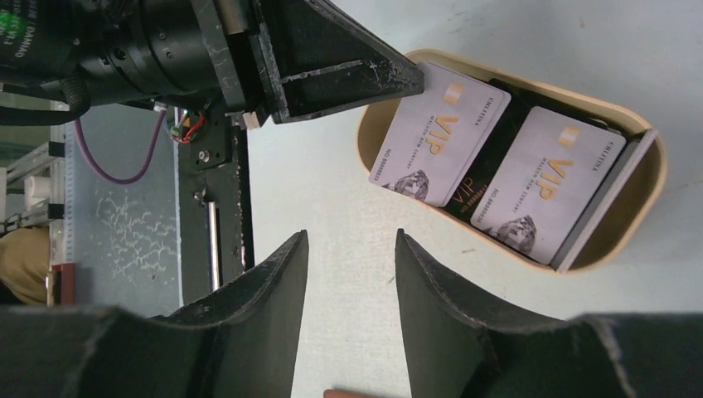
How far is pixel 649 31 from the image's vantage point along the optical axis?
0.22m

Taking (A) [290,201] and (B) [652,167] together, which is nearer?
(B) [652,167]

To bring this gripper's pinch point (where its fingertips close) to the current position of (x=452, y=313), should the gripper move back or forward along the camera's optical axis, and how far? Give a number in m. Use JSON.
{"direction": "back", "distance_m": 0.079}

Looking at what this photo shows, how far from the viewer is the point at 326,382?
13.33 inches

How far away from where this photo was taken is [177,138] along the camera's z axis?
0.47 metres

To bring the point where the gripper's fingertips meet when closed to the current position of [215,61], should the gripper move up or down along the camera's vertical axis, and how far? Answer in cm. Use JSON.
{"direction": "up", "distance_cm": 8.2}

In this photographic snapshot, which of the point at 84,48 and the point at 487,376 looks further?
the point at 84,48

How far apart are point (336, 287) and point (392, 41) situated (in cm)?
23.0

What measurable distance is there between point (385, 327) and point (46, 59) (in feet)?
0.92

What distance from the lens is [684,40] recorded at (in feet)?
0.69

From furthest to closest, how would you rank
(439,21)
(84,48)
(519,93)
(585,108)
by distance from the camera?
1. (439,21)
2. (519,93)
3. (585,108)
4. (84,48)

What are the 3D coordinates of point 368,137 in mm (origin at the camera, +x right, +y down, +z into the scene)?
(11, -49, 285)

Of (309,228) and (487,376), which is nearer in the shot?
(487,376)

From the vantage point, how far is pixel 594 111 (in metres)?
0.21

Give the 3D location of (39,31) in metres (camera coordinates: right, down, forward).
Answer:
(-0.128, -0.068, 0.144)

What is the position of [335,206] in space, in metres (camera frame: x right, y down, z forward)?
(-0.019, 0.007, 0.345)

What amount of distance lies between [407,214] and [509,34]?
158mm

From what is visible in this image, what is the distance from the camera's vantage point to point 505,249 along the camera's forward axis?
0.22 metres

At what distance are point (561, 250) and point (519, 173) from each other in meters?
0.05

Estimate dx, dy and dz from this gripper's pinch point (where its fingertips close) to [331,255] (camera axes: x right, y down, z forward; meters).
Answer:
(-0.021, 0.037, 0.194)

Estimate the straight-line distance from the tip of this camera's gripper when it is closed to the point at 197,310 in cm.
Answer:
8.3

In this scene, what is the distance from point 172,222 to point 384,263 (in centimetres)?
32.3

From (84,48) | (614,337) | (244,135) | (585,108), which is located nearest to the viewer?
(614,337)

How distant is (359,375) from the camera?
0.32 metres

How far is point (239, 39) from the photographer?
17.4 centimetres

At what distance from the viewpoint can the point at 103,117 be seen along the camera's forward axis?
0.62 metres

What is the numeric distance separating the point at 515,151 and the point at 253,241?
0.964 ft
